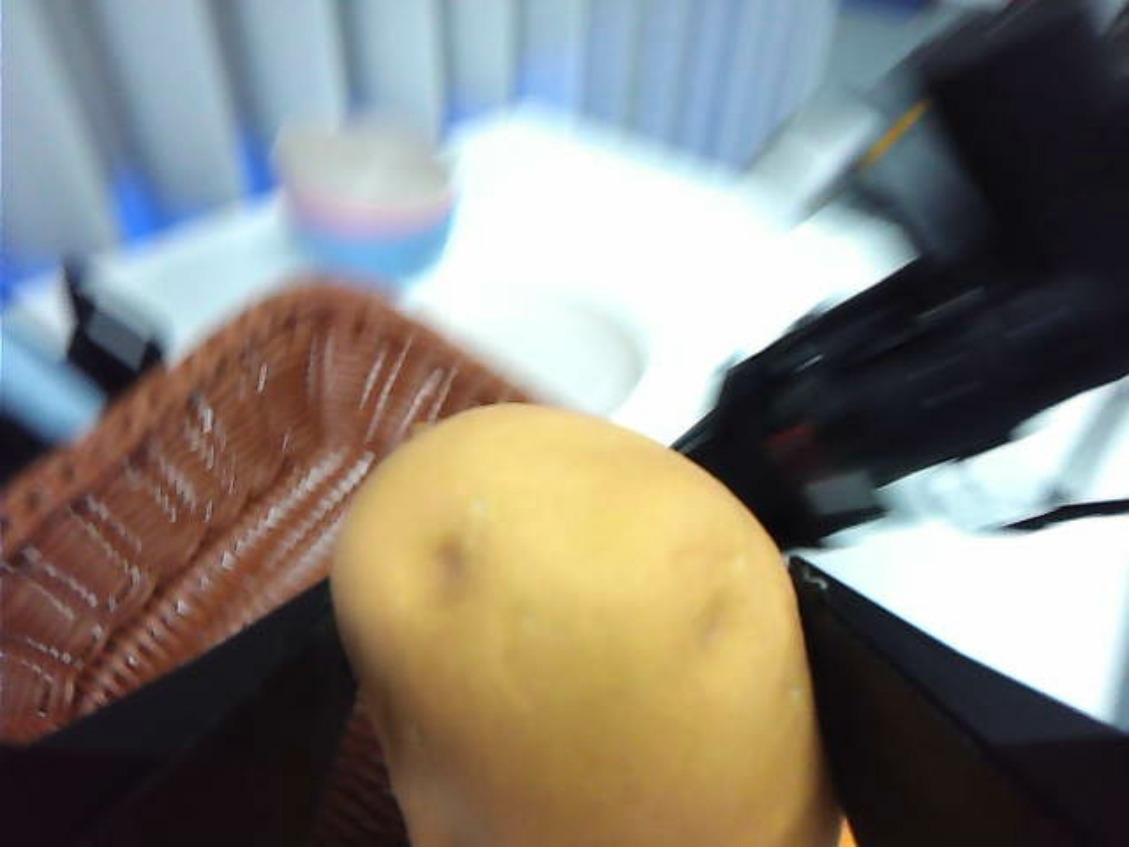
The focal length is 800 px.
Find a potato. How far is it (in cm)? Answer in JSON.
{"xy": [570, 622], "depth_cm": 8.4}
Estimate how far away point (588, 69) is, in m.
1.061
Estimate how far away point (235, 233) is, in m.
0.745
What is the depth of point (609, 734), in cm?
8.3
